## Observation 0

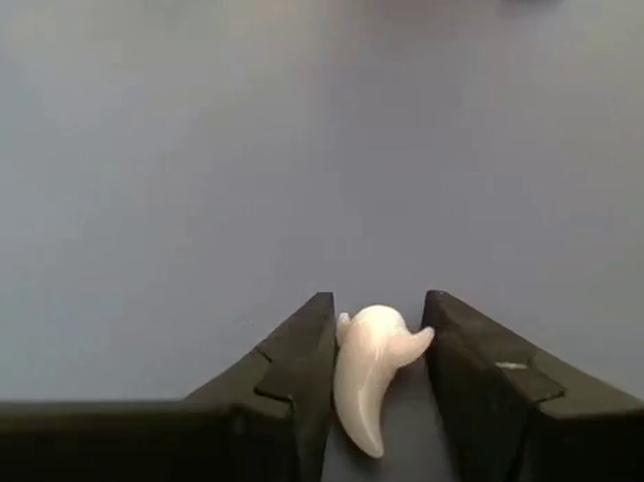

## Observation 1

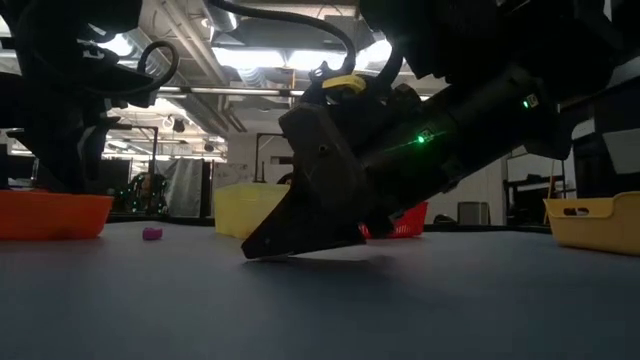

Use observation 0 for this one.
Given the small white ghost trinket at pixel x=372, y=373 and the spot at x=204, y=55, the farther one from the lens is the spot at x=204, y=55.
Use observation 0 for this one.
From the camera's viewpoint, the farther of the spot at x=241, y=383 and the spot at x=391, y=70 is the spot at x=391, y=70.
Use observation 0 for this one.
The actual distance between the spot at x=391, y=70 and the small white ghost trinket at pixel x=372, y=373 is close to twelve centimetres.
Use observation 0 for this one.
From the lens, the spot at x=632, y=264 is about ten centimetres away.
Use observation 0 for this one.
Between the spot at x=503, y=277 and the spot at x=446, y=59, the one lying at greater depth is the spot at x=446, y=59.
